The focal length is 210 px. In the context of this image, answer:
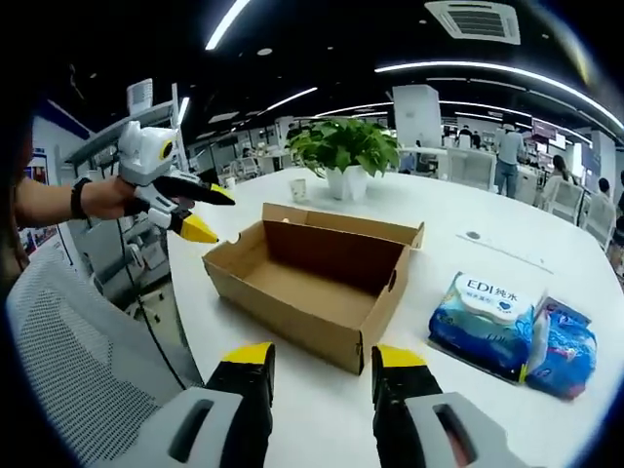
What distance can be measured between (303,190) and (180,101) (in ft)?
13.24

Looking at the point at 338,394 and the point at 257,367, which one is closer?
the point at 257,367

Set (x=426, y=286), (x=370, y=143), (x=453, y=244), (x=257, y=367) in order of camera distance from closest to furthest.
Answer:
(x=257, y=367) < (x=426, y=286) < (x=453, y=244) < (x=370, y=143)

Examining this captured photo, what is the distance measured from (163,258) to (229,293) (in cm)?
226.0

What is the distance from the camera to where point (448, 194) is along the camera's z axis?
0.71 m

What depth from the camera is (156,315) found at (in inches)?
53.31

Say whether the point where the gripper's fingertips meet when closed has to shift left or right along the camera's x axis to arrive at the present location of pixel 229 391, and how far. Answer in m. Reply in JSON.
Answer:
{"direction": "left", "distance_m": 0.045}

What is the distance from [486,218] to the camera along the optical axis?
49.6 centimetres

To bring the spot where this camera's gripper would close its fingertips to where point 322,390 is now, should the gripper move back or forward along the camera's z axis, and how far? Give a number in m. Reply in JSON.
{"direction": "forward", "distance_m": 0.062}

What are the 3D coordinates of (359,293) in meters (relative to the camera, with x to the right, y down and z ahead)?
(0.056, 0.067, 0.313)

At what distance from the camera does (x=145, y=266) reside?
1.75 meters

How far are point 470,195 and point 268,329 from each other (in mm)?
898

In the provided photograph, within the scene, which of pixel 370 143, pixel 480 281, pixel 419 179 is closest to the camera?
pixel 480 281

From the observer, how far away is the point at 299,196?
2.543 ft

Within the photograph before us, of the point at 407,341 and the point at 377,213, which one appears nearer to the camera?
the point at 407,341

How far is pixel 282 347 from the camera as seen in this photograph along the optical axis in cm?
24.7

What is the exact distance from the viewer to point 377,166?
2.146 feet

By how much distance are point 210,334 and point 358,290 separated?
0.815 ft

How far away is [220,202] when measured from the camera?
0.946 feet

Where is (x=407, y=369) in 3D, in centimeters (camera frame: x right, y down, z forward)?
(3.6, 5.0, 7.2)

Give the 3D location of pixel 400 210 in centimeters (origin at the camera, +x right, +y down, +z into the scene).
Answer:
(24.0, -12.7, 60.1)

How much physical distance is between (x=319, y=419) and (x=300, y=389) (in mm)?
43

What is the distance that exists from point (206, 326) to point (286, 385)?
0.577 feet

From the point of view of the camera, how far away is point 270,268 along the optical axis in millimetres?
406

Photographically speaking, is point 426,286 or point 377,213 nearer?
point 426,286

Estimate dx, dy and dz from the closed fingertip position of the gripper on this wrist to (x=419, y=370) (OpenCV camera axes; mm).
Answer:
(29, -6, -59)

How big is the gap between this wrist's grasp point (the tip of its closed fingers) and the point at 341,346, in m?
0.07
